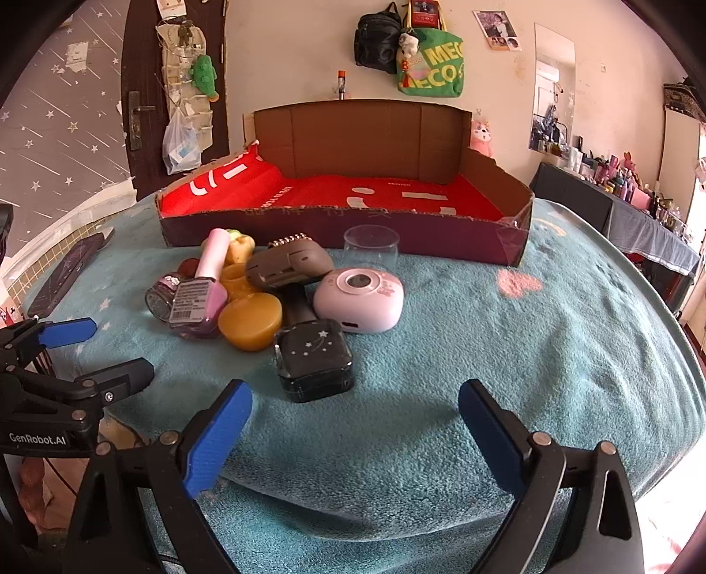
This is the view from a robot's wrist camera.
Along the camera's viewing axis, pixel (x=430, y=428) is 10.7 centimetres out.
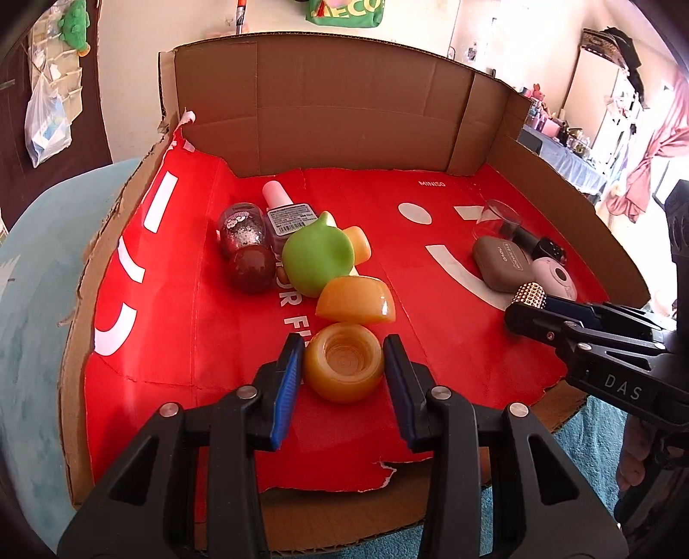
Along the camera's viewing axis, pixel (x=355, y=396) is 10.0 centimetres out.
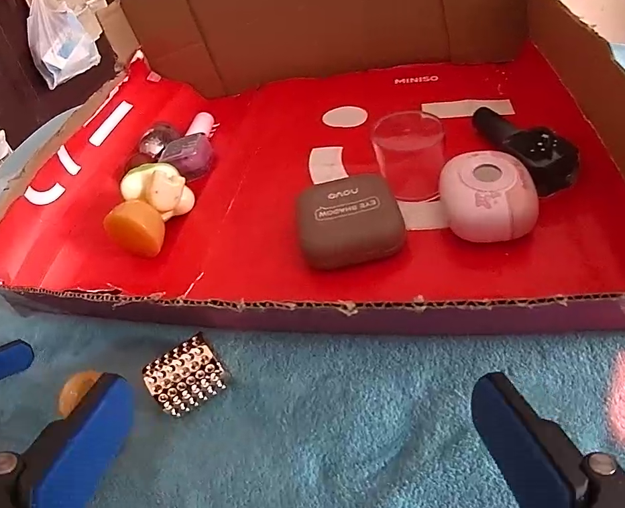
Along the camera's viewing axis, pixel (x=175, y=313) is 16.1 centimetres out.
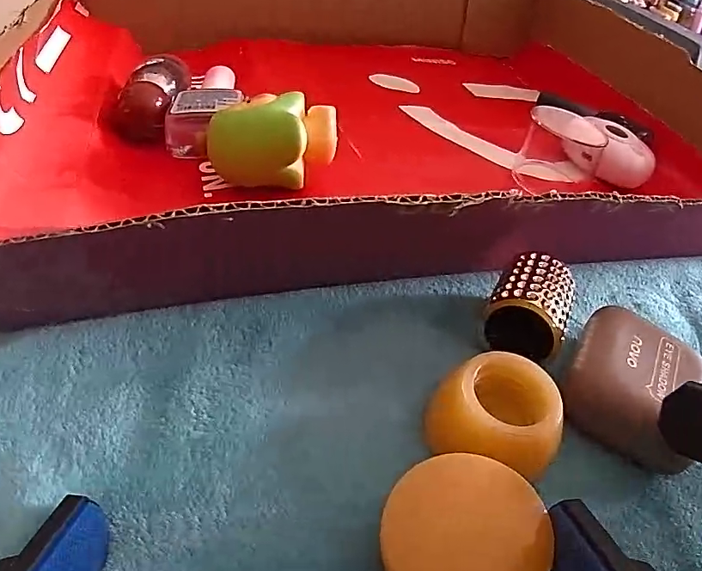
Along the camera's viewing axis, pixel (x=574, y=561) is 8.5 centimetres out.
